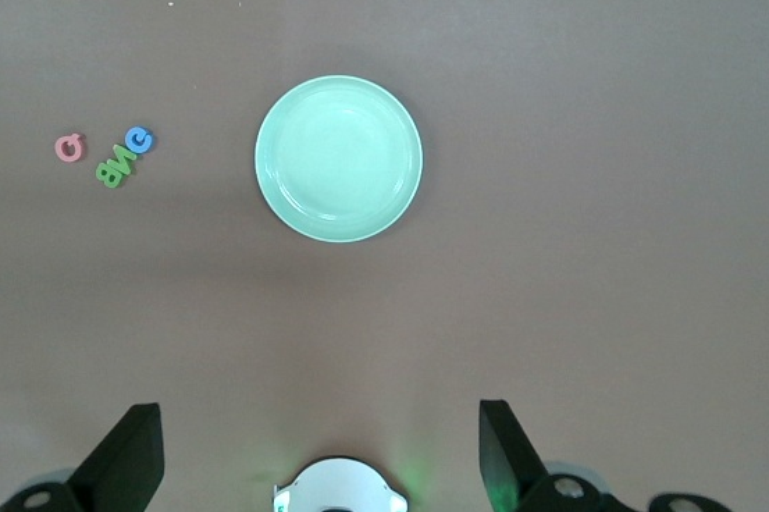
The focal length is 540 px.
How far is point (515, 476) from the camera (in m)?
0.114
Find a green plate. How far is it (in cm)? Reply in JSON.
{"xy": [340, 144], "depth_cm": 65.4}
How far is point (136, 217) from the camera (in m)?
0.683
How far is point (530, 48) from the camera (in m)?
0.628
